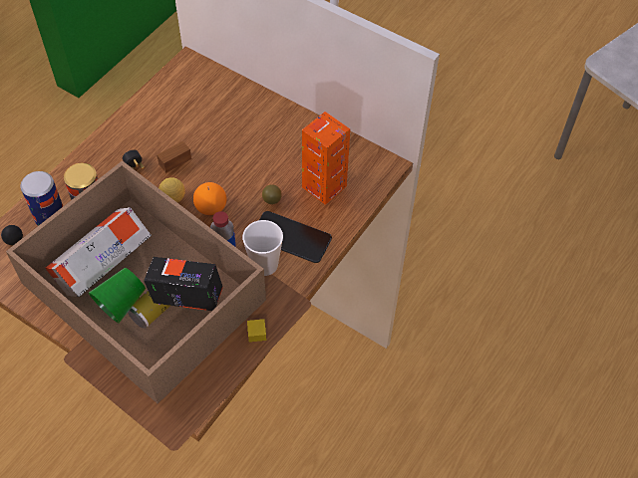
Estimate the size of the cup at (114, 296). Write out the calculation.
Real size ≈ 8.9 cm
Edges: (102, 309), (135, 276)
Size in the image = √((135 - 102)² + (309 - 276)²) = 47 px
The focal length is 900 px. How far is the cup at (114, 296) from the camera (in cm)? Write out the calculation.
Distance = focal length × real size / size in the image = 900 × 8.9 / 47 = 170.4 cm
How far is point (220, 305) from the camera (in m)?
1.68
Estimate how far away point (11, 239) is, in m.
1.86
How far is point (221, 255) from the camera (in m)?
1.80
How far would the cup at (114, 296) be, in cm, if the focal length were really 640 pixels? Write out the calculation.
Distance = focal length × real size / size in the image = 640 × 8.9 / 47 = 121.2 cm
